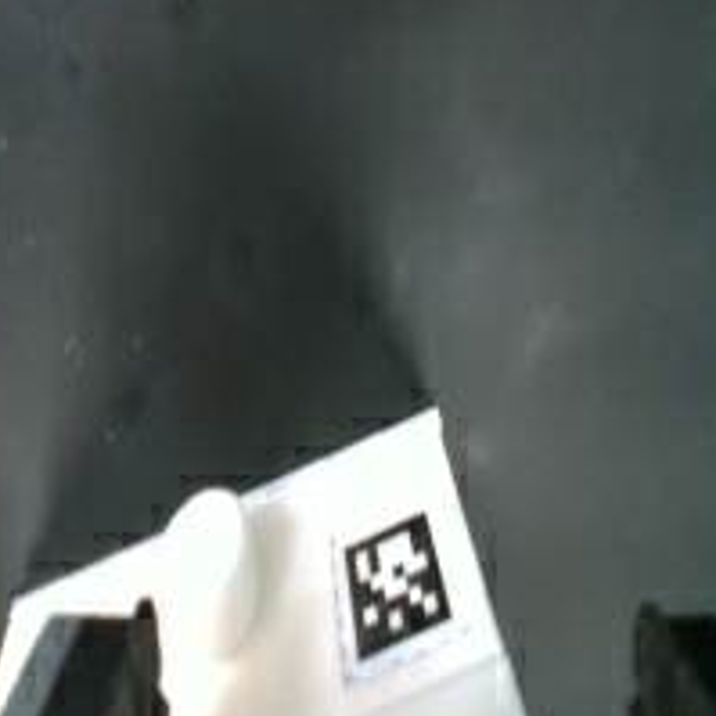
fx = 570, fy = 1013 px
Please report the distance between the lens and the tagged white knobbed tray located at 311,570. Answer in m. 0.131m.
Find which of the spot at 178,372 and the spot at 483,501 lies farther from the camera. The spot at 483,501.
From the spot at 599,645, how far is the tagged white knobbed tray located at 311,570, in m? 0.111m.
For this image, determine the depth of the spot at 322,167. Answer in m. 0.128m.
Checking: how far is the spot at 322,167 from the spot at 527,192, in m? 0.050m.
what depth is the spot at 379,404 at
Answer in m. 0.148m.
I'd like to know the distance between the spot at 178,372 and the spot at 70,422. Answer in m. 0.026m.
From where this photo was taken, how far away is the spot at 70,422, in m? 0.135m.
